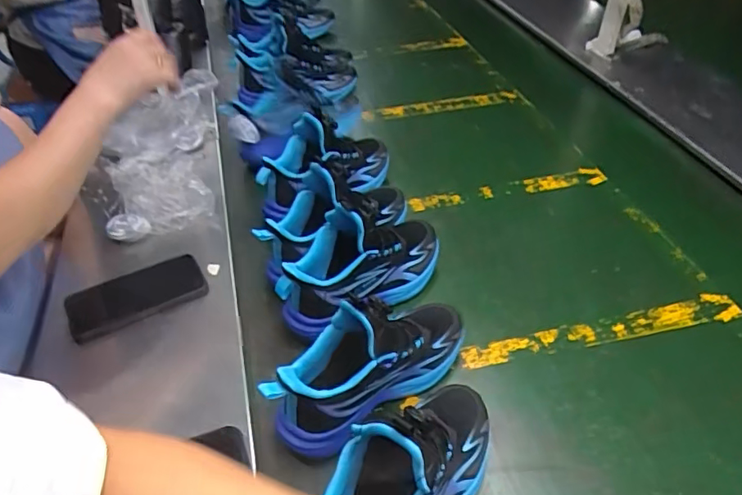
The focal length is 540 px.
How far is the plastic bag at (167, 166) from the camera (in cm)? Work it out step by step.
Edges: (187, 71), (185, 228)
True span across the line of sight ≈ 24.5 cm
Apparent span = √((187 - 185)² + (228 - 71)²) = 157 px
Depth = focal length · true span / apparent span = 540 · 24.5 / 157 = 84.3 cm
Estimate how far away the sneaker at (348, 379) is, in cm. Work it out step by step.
Edges: (276, 431), (454, 307)
True span across the line of sight ≈ 22.8 cm
Apparent span = √((454 - 276)² + (431 - 307)²) = 217 px
Depth = focal length · true span / apparent span = 540 · 22.8 / 217 = 56.7 cm
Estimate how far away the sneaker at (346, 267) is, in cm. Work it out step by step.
Edges: (277, 294), (434, 230)
True span across the line of sight ≈ 21.3 cm
Apparent span = √((434 - 277)² + (294 - 230)²) = 170 px
Depth = focal length · true span / apparent span = 540 · 21.3 / 170 = 67.7 cm
